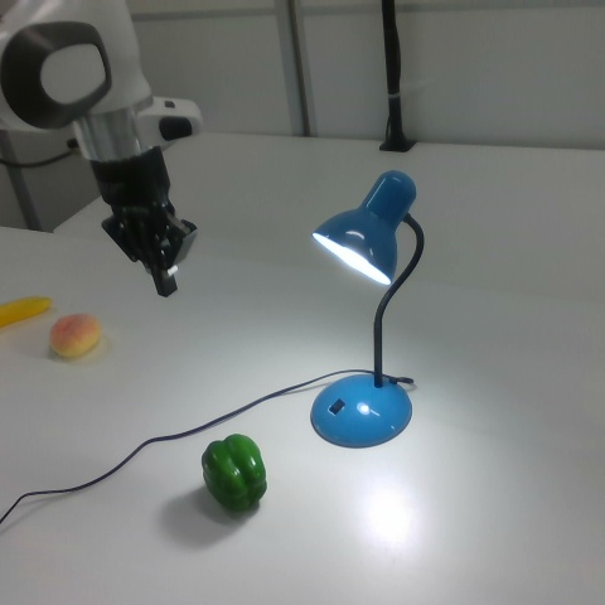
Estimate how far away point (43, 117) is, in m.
0.675
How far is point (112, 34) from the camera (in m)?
0.723
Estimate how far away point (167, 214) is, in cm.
82.6
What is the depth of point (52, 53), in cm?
65.6
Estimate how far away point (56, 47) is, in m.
0.660
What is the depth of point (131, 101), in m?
0.756
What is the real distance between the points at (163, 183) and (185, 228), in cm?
5.4
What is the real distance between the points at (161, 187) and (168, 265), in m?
0.090
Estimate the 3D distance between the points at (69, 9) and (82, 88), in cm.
7.3
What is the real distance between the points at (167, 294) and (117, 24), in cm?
30.4
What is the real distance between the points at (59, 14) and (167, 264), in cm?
28.2
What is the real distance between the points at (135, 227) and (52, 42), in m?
0.240
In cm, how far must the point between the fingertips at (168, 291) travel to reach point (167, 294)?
1.1
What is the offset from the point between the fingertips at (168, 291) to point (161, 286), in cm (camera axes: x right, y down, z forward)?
-0.4, -0.6, -1.8
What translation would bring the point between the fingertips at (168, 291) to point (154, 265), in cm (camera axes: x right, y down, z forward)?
-1.0, -3.0, -3.4
